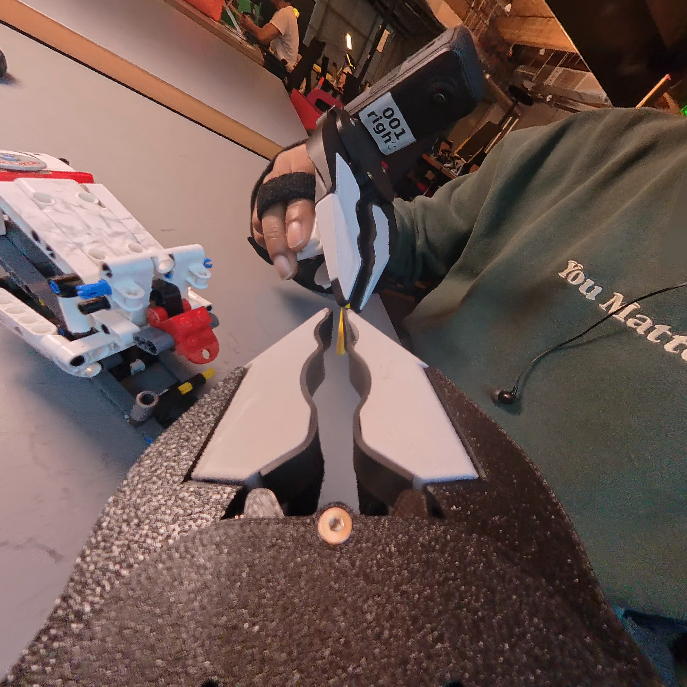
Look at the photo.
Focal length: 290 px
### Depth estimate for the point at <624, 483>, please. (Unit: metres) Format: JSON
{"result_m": 0.185}

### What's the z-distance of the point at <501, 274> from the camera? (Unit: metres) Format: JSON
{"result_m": 0.269}

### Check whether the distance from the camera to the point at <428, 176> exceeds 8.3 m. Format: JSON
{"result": false}

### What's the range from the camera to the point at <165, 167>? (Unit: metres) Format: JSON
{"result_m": 0.356}

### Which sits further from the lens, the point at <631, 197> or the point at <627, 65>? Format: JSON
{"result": "point at <627, 65>"}

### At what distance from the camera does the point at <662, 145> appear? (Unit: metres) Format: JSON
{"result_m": 0.228}

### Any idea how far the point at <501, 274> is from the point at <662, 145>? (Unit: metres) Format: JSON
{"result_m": 0.146}

